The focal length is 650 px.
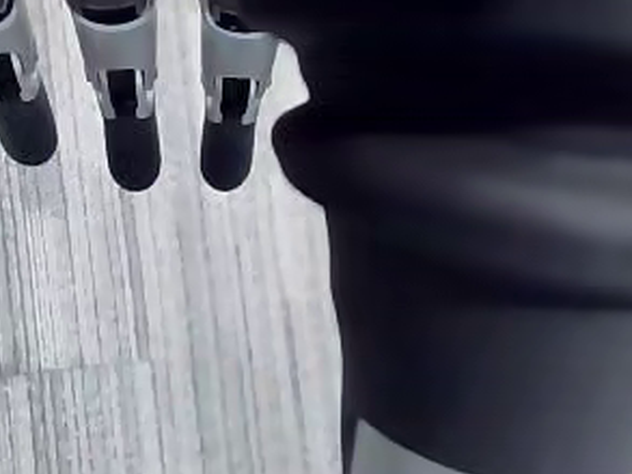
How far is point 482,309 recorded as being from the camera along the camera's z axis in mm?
63

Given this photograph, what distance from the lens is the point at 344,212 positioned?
0.07 meters

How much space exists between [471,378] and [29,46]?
11.0 cm

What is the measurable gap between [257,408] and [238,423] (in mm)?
21

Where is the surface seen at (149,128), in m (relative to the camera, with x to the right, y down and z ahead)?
(-0.043, -0.028, 0.166)

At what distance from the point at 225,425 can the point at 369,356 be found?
0.44 meters

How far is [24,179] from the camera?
1.406 ft

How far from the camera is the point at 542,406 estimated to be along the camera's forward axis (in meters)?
0.07

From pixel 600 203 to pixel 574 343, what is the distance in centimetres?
1.4

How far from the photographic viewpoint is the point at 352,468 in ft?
0.26

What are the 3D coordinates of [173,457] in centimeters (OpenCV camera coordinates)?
(-10.2, 15.9, 45.6)

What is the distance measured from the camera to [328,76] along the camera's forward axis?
6.4cm

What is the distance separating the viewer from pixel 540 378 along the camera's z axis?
6.5 centimetres

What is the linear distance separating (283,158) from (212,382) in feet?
1.44

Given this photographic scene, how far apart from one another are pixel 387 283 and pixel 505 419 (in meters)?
0.02

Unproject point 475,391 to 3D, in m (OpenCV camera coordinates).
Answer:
(0.016, 0.015, 0.066)

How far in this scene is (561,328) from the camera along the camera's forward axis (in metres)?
0.06

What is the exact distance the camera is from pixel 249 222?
20.94 inches
